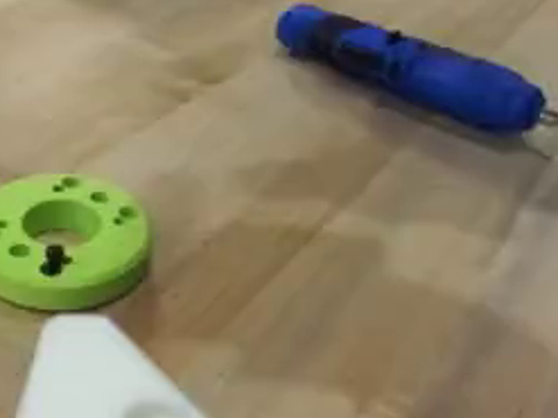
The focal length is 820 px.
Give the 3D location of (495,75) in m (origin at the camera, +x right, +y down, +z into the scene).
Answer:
(0.149, -0.092, 0.573)

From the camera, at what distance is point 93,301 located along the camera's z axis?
1.248 feet

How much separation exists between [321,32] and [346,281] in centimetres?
24.7

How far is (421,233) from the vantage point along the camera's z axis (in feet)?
1.58

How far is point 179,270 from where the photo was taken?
1.372 ft

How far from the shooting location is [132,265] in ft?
1.27

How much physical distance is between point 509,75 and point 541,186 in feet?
0.27

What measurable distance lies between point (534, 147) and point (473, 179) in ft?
0.25

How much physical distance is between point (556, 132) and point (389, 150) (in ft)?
0.48

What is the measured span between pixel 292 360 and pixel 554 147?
30.8 centimetres

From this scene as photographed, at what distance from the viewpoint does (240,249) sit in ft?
1.44

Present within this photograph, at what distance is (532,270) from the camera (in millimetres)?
472

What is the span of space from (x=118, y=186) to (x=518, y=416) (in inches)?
9.63

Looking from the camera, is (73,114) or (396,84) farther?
(396,84)

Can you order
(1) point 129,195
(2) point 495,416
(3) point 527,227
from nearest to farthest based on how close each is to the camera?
(2) point 495,416
(1) point 129,195
(3) point 527,227

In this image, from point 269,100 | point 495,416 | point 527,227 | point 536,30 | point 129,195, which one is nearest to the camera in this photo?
point 495,416

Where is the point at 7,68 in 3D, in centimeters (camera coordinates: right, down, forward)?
(-18.1, -9.3, 54.8)

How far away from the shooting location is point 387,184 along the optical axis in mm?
518

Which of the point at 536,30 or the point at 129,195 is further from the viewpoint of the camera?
the point at 536,30

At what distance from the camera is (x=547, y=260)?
48.3cm

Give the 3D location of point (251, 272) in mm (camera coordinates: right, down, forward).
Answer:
(-14, 33, 426)

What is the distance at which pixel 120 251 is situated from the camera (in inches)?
15.36

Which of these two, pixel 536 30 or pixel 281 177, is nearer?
pixel 281 177
